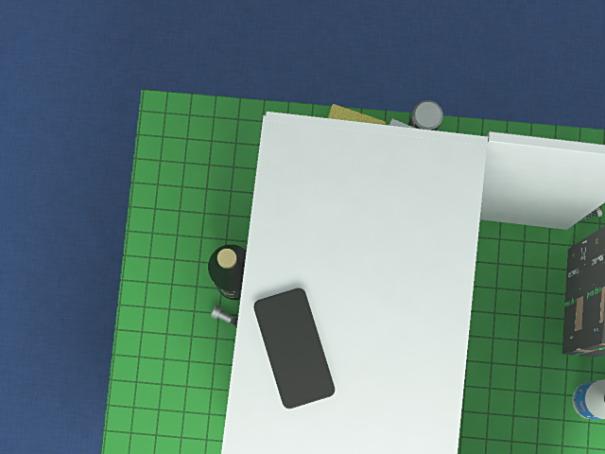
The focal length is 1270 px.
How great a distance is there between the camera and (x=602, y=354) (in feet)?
7.199

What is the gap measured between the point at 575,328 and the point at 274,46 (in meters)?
1.201

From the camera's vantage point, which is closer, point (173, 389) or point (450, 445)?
point (450, 445)

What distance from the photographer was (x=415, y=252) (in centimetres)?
168.8

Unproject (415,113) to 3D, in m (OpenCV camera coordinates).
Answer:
(0.197, -0.198, 2.210)

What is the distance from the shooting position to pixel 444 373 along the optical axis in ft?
5.458

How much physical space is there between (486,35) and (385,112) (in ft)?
2.707

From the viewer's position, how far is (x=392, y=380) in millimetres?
1662

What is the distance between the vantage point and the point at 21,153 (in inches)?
119.23

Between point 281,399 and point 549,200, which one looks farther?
point 549,200

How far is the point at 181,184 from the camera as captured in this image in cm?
232.6

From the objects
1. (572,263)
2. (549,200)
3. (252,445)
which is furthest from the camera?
(572,263)

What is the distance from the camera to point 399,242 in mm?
1690

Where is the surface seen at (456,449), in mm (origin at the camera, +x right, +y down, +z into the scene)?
(200, 289, 1649)

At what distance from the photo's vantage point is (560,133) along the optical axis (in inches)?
92.24

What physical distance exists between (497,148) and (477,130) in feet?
1.992

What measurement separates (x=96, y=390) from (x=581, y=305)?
1262mm
